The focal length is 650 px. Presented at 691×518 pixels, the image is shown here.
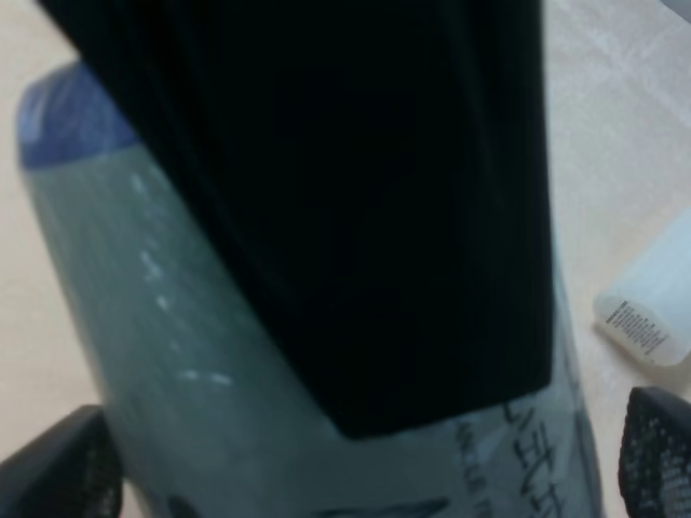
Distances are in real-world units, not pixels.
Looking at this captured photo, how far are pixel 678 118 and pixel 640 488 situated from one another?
14.80 inches

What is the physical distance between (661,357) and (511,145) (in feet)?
0.492

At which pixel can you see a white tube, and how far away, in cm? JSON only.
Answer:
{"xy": [652, 307], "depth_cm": 31.3}

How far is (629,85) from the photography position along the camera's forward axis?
431 millimetres

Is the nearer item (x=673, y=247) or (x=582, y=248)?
(x=673, y=247)

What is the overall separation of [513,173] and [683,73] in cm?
15.5

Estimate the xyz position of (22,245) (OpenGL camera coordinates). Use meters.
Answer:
(-0.183, 0.010, -0.375)

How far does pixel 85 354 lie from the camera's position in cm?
35.0

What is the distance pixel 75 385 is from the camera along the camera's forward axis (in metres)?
0.342

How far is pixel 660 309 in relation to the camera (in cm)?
31.3

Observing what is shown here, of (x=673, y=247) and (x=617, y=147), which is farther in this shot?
(x=617, y=147)

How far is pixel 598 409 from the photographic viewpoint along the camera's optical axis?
341 millimetres

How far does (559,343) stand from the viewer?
0.346m

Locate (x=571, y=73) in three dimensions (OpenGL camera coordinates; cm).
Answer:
(15.0, 12.4, -43.1)

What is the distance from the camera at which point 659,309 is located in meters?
0.313

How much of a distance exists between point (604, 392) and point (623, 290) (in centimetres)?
6.2

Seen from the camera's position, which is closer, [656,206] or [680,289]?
[680,289]

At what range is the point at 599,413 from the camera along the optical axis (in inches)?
13.38
